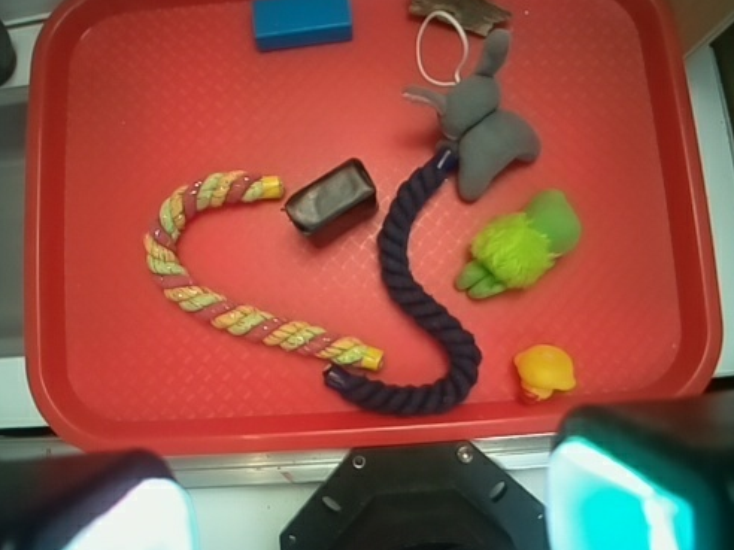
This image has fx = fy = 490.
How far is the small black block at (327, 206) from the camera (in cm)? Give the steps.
Real size ≈ 4.4 cm
Edges: (296, 226), (371, 180)
Size in the image = √((371 − 296)² + (226 − 180)²) = 88 px
Distance from the camera = focal length × real size / size in the image = 490 × 4.4 / 88 = 24.5 cm
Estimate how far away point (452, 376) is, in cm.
27.0
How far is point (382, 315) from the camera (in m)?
0.281
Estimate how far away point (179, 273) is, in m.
0.275
